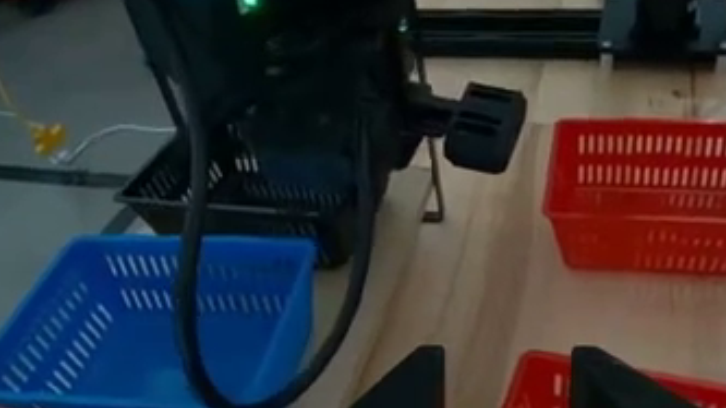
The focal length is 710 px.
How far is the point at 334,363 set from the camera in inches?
16.05

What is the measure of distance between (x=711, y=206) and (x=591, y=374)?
1.544 ft

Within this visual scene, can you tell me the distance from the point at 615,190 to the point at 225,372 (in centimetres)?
30.6

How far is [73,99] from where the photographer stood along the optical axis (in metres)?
2.81

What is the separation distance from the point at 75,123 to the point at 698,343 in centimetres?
257.9

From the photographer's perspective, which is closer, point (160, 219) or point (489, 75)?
point (160, 219)

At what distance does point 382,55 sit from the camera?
1.088ft

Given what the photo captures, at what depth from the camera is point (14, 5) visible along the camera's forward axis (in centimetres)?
370.7

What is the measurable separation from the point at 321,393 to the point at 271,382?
4.9 centimetres

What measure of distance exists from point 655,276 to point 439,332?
158 millimetres

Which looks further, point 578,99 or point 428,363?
point 578,99

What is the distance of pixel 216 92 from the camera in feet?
0.98

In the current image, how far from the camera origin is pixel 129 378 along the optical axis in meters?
0.43

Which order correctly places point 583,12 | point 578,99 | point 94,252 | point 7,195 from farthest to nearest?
1. point 7,195
2. point 583,12
3. point 578,99
4. point 94,252

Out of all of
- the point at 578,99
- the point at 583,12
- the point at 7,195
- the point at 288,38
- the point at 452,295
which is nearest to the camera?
the point at 288,38

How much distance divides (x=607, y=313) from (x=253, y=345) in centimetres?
23.1

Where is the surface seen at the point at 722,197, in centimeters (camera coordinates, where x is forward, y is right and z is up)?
(49.7, 26.7, 0.6)

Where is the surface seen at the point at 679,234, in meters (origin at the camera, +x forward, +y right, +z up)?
(0.435, 0.204, -0.019)

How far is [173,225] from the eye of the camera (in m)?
0.47

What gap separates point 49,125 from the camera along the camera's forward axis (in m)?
2.68

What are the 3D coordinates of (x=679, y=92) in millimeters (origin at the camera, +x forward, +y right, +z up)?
(642, 298, 106)

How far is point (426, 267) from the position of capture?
51.9 cm
